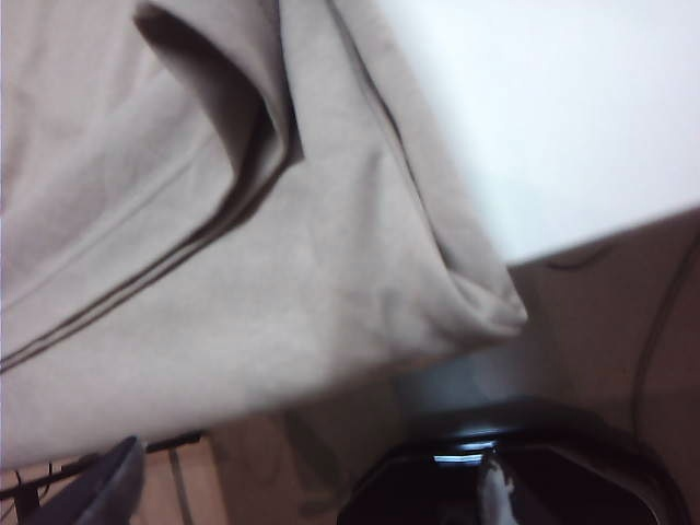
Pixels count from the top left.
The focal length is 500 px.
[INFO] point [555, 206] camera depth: 11.4 cm
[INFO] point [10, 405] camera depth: 24.1 cm
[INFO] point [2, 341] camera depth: 24.1 cm
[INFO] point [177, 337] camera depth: 16.7 cm
